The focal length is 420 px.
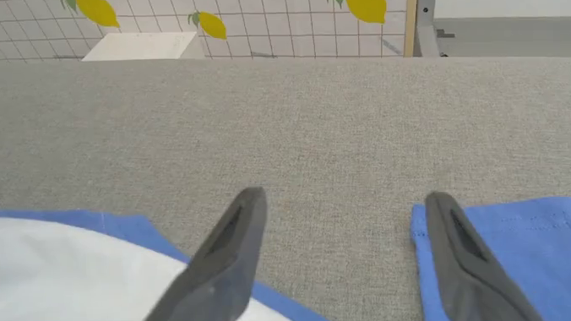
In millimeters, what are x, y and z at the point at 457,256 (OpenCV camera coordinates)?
(36, 20, 84)

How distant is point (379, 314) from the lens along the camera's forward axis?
0.657 feet

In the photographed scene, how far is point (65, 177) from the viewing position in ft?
1.006

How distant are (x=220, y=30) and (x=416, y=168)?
76.9 cm

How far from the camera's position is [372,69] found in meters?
0.378

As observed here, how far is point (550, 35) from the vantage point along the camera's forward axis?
98.1 cm

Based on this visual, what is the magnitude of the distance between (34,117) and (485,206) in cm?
36.2

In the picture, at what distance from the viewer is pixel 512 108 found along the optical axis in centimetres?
30.4

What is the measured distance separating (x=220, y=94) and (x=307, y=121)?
89 millimetres

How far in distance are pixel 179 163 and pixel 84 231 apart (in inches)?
3.67

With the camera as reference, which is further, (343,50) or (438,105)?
(343,50)

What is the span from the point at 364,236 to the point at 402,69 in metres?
0.199

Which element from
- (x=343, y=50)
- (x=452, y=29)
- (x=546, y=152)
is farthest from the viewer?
(x=452, y=29)

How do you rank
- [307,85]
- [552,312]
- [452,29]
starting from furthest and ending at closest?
[452,29] > [307,85] > [552,312]

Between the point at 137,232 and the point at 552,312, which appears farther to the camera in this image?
the point at 137,232

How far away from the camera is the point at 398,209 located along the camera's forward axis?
0.800 feet

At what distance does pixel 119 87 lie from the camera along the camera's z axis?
39.8cm

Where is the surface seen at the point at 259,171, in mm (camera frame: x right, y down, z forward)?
(-16, 8, 284)

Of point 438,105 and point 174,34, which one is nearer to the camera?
point 438,105

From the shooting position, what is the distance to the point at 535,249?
0.209 m

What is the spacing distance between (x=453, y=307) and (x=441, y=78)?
0.305 m

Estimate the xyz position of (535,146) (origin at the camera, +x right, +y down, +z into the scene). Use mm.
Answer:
(171, -10, 269)

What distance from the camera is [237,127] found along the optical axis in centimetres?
32.4
